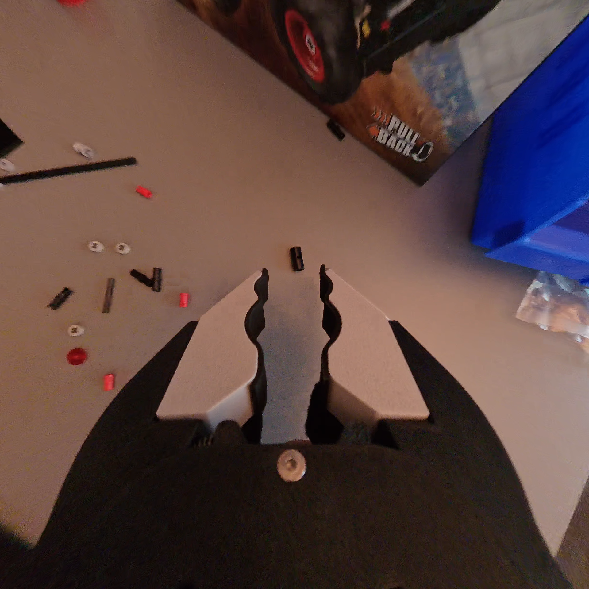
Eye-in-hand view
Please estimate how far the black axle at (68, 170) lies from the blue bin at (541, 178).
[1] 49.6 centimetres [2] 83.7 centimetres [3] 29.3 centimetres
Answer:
3
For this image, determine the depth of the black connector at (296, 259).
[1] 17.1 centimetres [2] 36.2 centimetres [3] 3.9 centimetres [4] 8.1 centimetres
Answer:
1
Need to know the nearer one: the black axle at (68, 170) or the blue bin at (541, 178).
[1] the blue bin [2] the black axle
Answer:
1
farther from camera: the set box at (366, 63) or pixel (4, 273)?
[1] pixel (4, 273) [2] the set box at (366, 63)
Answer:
1
